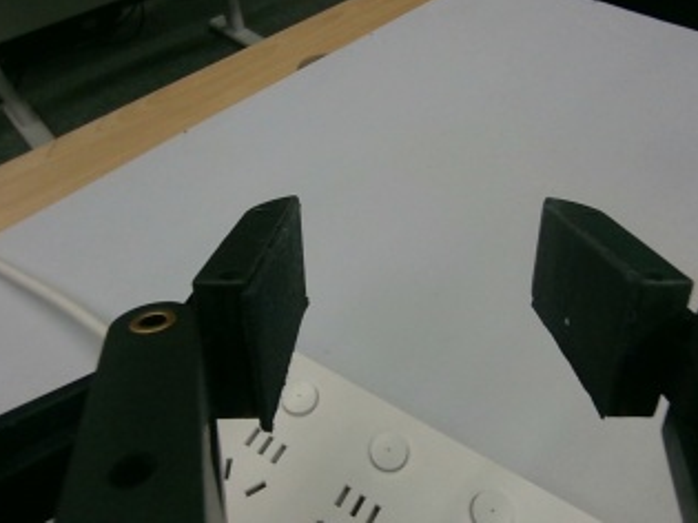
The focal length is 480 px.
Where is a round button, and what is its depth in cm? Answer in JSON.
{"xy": [388, 450], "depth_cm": 18.3}
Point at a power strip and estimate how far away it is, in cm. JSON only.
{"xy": [353, 464], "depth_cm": 18.1}
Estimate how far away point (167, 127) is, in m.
0.380
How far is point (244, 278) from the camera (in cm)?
7.7
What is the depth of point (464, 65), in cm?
41.0
